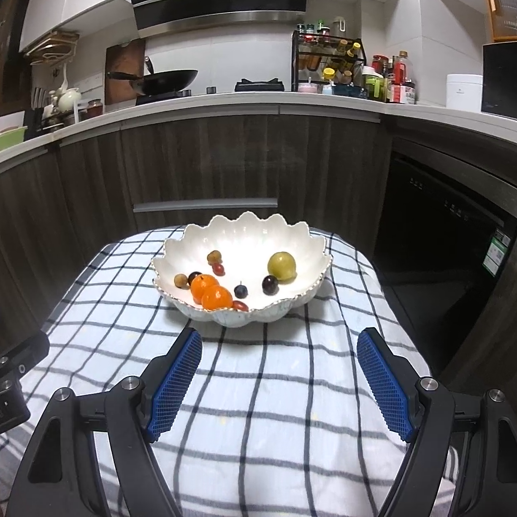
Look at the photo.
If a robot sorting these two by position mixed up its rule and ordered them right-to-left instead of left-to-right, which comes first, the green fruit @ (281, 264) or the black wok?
the green fruit
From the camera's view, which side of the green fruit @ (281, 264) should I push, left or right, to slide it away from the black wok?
left
